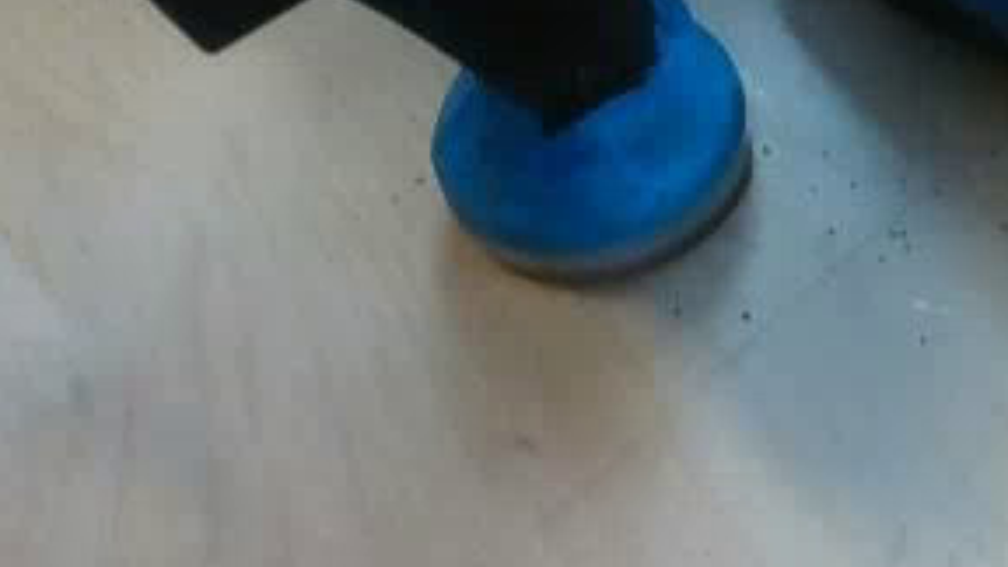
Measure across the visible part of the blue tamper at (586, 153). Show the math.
Real size ≈ 5.0 cm
Edges: (459, 221), (740, 72)
Apparent size = √((740 - 459)² + (221 - 72)²) = 318 px
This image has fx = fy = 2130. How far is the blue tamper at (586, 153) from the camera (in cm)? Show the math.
Depth = focal length · real size / apparent size = 2130 · 5.0 / 318 = 33.5 cm
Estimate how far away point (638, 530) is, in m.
0.31
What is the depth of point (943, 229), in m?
0.33
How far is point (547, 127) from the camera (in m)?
0.32
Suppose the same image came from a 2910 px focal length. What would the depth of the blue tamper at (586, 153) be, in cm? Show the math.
Depth = focal length · real size / apparent size = 2910 · 5.0 / 318 = 45.8 cm
